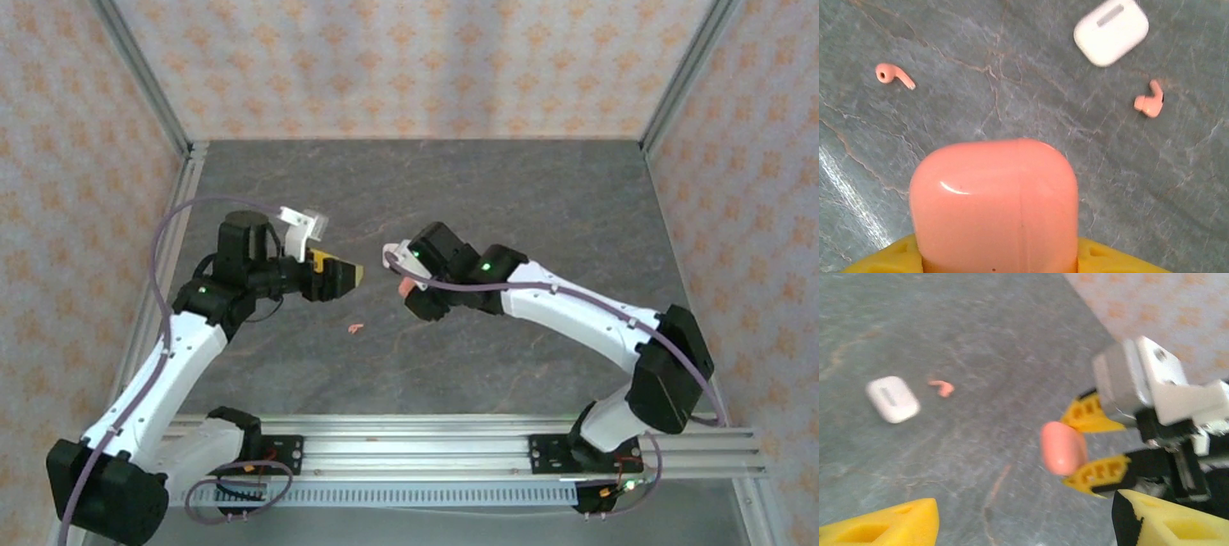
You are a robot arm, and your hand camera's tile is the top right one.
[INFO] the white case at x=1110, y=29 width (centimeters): 5.9
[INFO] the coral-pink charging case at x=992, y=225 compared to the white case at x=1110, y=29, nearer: coral-pink charging case
